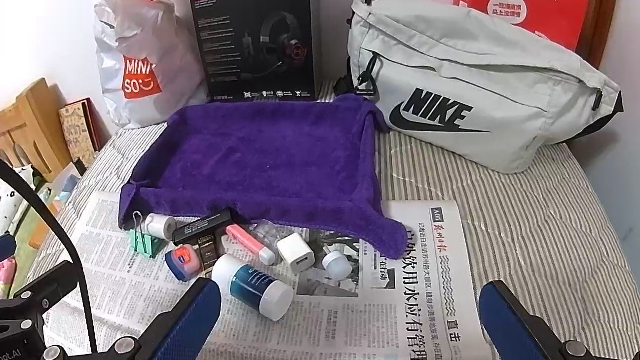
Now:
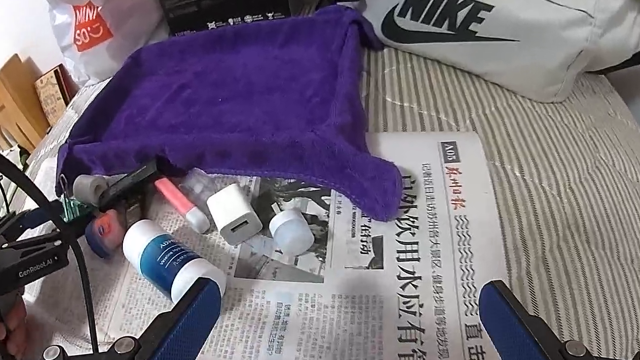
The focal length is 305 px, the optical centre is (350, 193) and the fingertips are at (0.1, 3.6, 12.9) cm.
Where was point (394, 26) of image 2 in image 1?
[399, 117]
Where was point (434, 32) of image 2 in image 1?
[429, 124]
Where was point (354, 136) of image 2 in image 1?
[375, 204]
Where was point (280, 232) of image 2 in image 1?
[331, 266]
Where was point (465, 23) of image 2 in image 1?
[451, 119]
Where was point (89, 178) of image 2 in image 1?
[161, 217]
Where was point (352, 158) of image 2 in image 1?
[376, 220]
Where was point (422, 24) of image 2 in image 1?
[420, 118]
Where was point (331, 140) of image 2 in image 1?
[363, 208]
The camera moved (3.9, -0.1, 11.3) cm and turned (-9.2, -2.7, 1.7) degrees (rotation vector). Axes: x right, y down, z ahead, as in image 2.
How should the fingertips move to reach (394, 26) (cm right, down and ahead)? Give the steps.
Same point in image 1: (399, 117)
Lens distortion: too large to triangulate
Depth: about 28.7 cm
Right of the camera: about 4.7 cm
Down from the camera: about -17.7 cm
Offset = (right, down, depth) - fingertips = (4.7, -17.7, 28.7) - (0.1, 3.6, 12.9) = (4.6, -21.3, 15.8) cm
Between the fingers? no
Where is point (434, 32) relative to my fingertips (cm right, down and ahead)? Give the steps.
Same point in image 1: (429, 124)
Lens distortion: too large to triangulate
Depth: about 26.6 cm
Right of the camera: about 8.4 cm
Down from the camera: about -16.0 cm
Offset = (right, down, depth) - fingertips = (8.4, -16.0, 26.6) - (0.1, 3.6, 12.9) = (8.3, -19.6, 13.7) cm
Between the fingers? no
